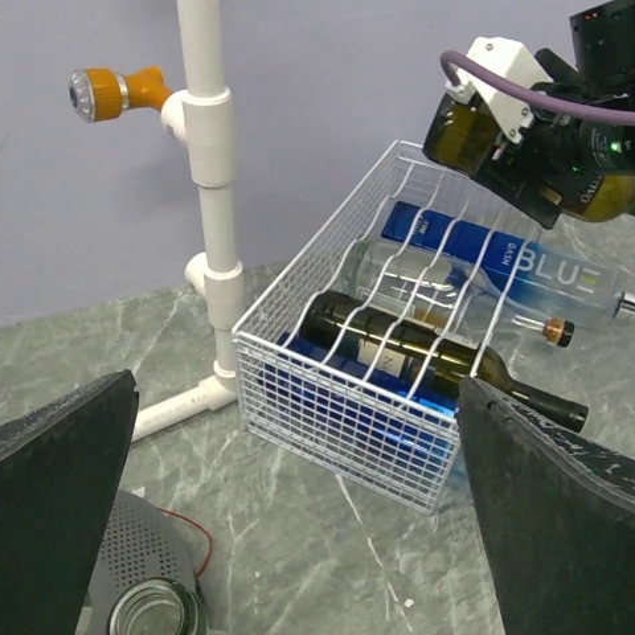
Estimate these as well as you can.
If this photo were flipped horizontally, would the dark bottle at (412, 340) appear on the right or left side of the gripper?
Answer: Left
If I crop a thin strip at a time from the right side, which of the grey perforated disc at (143, 552) or the dark bottle at (412, 340) stays in the picture longer?
Answer: The grey perforated disc
